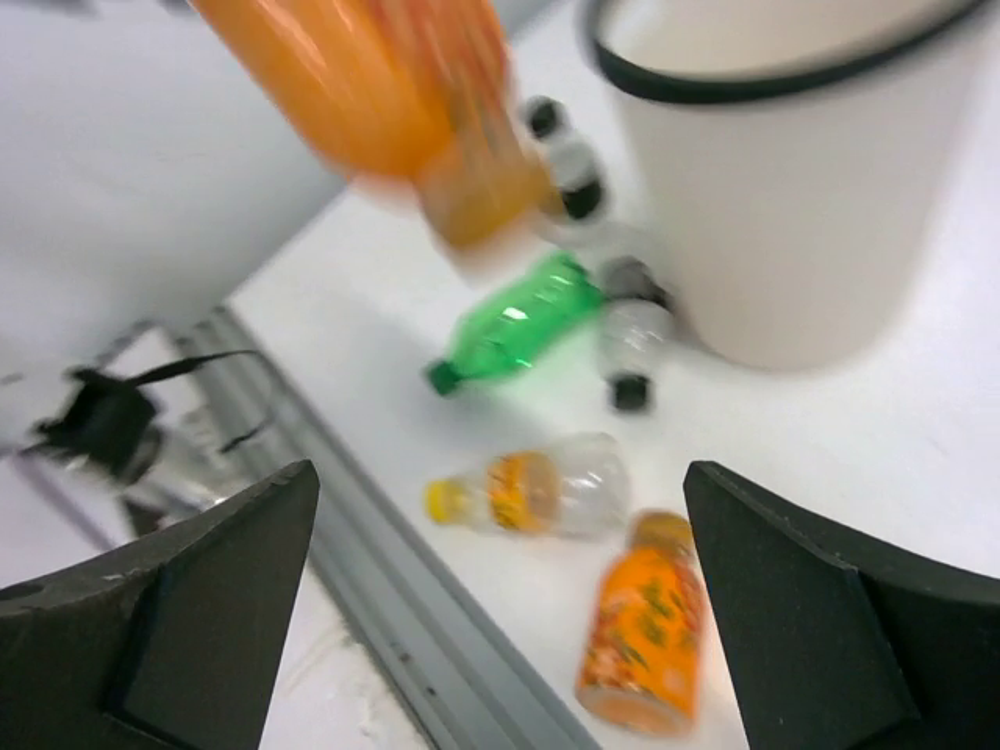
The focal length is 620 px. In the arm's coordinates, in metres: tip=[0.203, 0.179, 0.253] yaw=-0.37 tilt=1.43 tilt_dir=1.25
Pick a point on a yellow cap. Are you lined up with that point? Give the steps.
Yellow cap: at (442, 496)
Spot straight below the gripper: (660, 633)
Error right in the picture ≈ -0.145 m
Error up in the picture ≈ 0.111 m
Picture right, in the arm's axes = (cos(yaw), sin(yaw)) = (cos(-0.37), sin(-0.37)) = (0.932, -0.362)
Picture up, in the arm's axes = (-sin(yaw), cos(yaw)) = (0.362, 0.932)
Move = error right × picture right + error up × picture up = -0.145 × (0.932, -0.362) + 0.111 × (0.362, 0.932) = (-0.095, 0.156) m
Target = tip + move = (0.203, 0.179) + (-0.095, 0.156) = (0.108, 0.335) m
Distance to move = √((-0.095)² + 0.156²) = 0.183 m
Lined up (within 0.02 m)? 0.183 ≥ 0.02, so no
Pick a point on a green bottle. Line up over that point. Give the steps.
Green bottle: at (502, 336)
Spot straight below the gripper: (660, 633)
Error right in the picture ≈ -0.098 m
Error up in the picture ≈ 0.243 m
Picture right, in the arm's axes = (cos(yaw), sin(yaw)) = (cos(-0.37), sin(-0.37)) = (0.932, -0.362)
Picture up, in the arm's axes = (-sin(yaw), cos(yaw)) = (0.362, 0.932)
Move = error right × picture right + error up × picture up = -0.098 × (0.932, -0.362) + 0.243 × (0.362, 0.932) = (-0.003, 0.262) m
Target = tip + move = (0.203, 0.179) + (-0.003, 0.262) = (0.200, 0.441) m
Distance to move = √((-0.003)² + 0.262²) = 0.262 m
Lined up before the move (within 0.02 m)? 0.262 ≥ 0.02, so no
